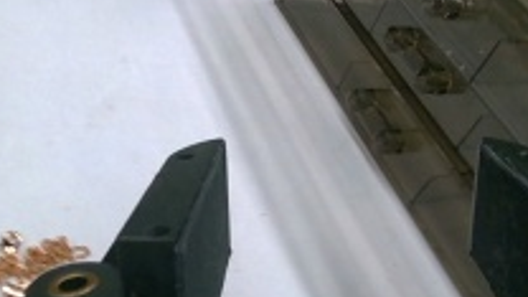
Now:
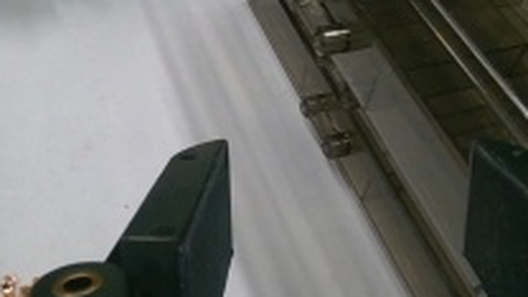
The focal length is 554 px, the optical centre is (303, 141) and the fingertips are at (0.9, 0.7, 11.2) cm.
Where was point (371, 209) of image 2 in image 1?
[425, 214]
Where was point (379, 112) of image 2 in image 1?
[481, 92]
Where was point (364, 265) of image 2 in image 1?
[418, 271]
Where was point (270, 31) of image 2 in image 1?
[302, 29]
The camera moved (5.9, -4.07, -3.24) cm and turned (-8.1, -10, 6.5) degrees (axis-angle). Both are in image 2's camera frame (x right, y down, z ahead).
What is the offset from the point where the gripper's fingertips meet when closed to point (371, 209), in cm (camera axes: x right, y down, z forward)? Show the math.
Match in image 1: (425, 214)
Lens distortion: small
Corrected for the turn = (425, 214) rotated by (8.1, 10, -6.5) degrees = (534, 116)
Parallax in x = 534 - 371 = 163 px
Pixels from centre = 534 - 303 = 231 px
Depth = (focal length × move right - pixels from centre × move ahead) / parallax = (554 × 5.9 - 231 × (-3.24)) / 163 = (3268.6 - (-748.44)) / 163 = 4017.04 / 163 = 24.6 cm
Right of the camera = (x - centre x) × depth / focal length = (371 - 303) × 24.6 / 554 = 3.0 cm
Down from the camera = (y - centre y) × depth / focal length = (209 - 141) × 24.6 / 554 = 3.0 cm
From the fingertips = (right, down, depth) - fingertips = (3.0, 3.0, 24.6) - (0.9, 0.7, 11.2) = (2.1, 2.3, 13.4) cm
Between the fingers? no
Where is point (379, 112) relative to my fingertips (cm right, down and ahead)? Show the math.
Match in image 1: (481, 92)
Lens distortion: small
Corrected for the turn = (481, 92) rotated by (8.1, 10, -6.5) degrees = (589, -24)
Parallax in x = 589 - 379 = 210 px
Pixels from centre = 589 - 303 = 286 px
Depth = (focal length × move right - pixels from centre × move ahead) / parallax = (554 × 5.9 - 286 × (-3.24)) / 210 = (3268.6 - (-926.64)) / 210 = 4195.24 / 210 = 20.0 cm
Right of the camera = (x - centre x) × depth / focal length = (379 - 303) × 20.0 / 554 = 2.7 cm
Down from the camera = (y - centre y) × depth / focal length = (112 - 141) × 20.0 / 554 = -1.0 cm
From the fingertips = (right, down, depth) - fingertips = (2.7, -1.0, 20.0) - (0.9, 0.7, 11.2) = (1.8, -1.7, 8.8) cm
Between the fingers? no
